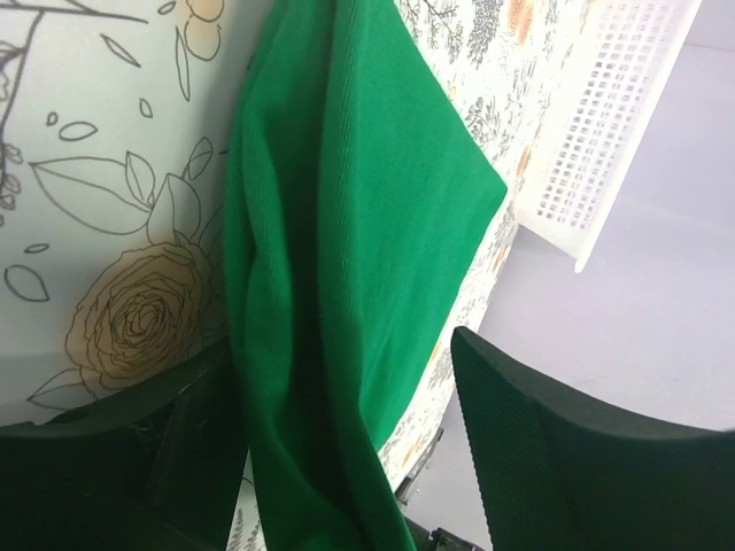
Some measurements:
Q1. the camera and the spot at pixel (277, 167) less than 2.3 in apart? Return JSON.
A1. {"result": false}

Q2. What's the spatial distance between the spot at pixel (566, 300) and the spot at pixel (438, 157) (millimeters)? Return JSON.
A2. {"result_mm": 668}

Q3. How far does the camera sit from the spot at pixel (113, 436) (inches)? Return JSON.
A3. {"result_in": 2.4}

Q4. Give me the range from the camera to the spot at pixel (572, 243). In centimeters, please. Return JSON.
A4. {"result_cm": 54.1}

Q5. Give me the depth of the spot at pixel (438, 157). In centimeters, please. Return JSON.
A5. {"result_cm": 18.3}

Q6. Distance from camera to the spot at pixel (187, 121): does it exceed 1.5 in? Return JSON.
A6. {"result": true}

